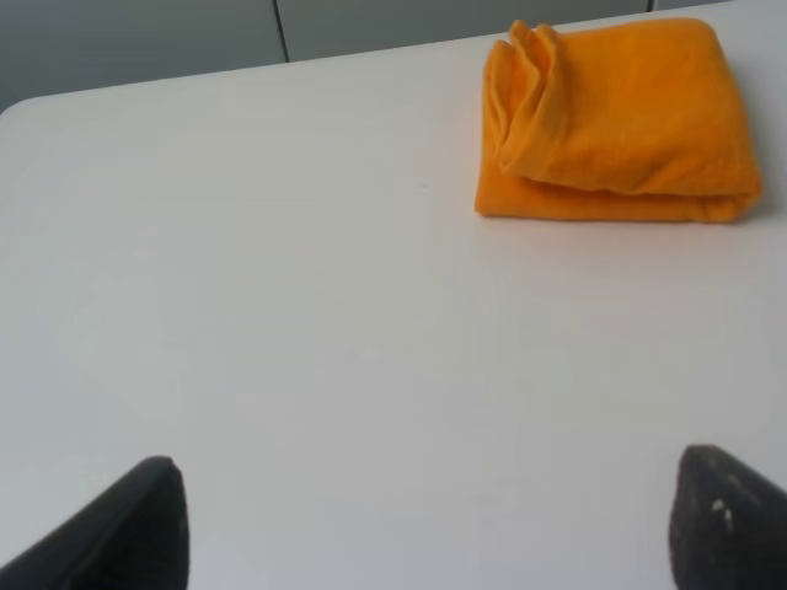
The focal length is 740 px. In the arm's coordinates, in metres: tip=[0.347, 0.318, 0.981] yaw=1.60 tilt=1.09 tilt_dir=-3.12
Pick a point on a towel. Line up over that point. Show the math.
Towel: pixel (619, 123)
Spot straight below the gripper: below the image
Offset right in the image ≈ 0.140 m
Offset up in the image ≈ 0.325 m
Image right, in the arm's axes = (cos(yaw), sin(yaw)) = (cos(1.60), sin(1.60)) = (-0.029, 1.000)
Image up, in the arm's axes = (-sin(yaw), cos(yaw)) = (-1.000, -0.029)
Move = offset right * image right + offset up * image up = 0.140 * (-0.029, 1.000) + 0.325 * (-1.000, -0.029) = (-0.329, 0.131) m
New position = tip + move = (0.347, 0.318) + (-0.329, 0.131) = (0.018, 0.449) m
Distance to move = sqrt((-0.329)^2 + 0.131^2) = 0.354 m
Already lined up (within 0.02 m)? 0.354 >= 0.02, so no
